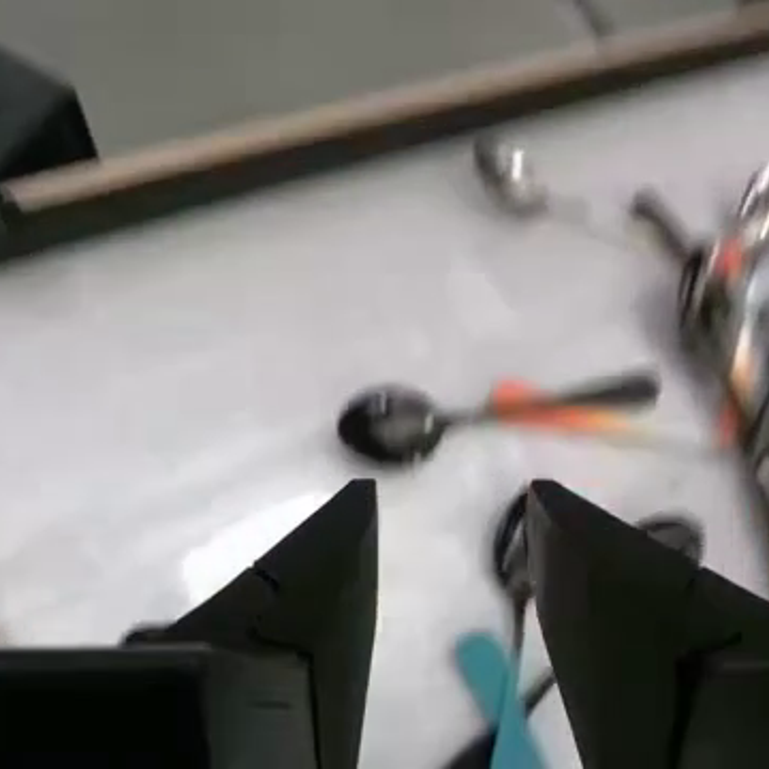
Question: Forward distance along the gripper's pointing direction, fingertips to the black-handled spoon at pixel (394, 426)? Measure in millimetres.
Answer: 203 millimetres

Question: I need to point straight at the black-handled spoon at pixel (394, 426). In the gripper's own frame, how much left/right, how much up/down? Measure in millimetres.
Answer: 9 millimetres left and 71 millimetres down

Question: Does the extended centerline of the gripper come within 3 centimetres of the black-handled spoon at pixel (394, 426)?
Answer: no

